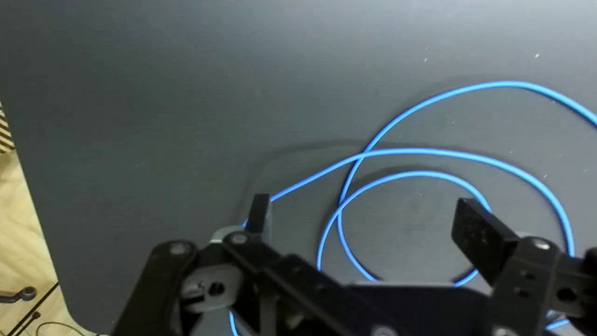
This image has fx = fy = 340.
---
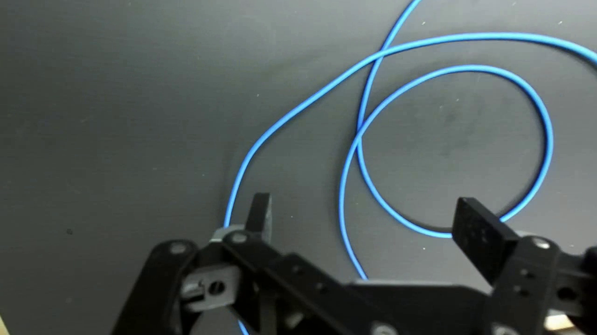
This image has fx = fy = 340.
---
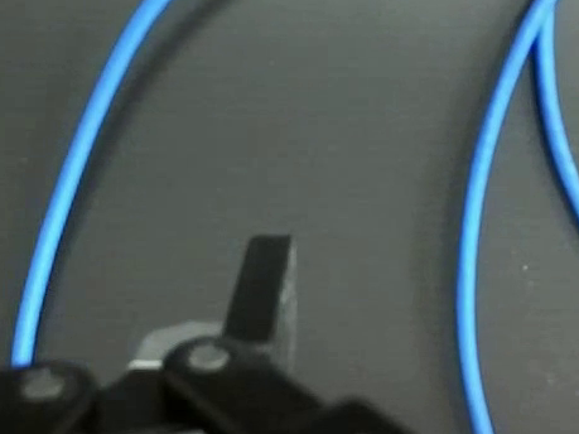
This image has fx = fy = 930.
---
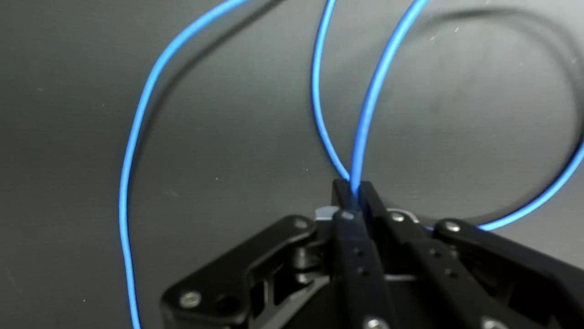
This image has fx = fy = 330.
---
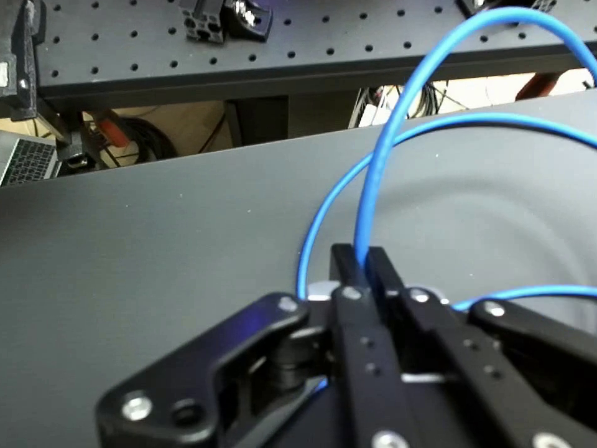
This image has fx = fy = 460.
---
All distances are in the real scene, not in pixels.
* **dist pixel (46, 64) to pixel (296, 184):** 8.9 inches
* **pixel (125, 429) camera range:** 3.1 inches
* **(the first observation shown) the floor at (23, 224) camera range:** 65.4 inches
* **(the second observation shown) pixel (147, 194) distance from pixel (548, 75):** 17.9 inches
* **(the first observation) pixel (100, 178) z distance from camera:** 20.0 inches
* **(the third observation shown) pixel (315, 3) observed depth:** 11.0 inches
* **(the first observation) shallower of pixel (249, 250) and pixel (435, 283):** pixel (249, 250)
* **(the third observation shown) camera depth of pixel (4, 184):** 11.7 inches
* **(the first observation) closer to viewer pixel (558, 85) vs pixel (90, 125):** pixel (558, 85)
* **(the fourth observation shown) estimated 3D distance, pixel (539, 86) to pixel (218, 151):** 10.3 inches
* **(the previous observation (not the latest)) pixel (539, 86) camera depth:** 10.4 inches
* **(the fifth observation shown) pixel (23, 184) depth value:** 13.1 inches
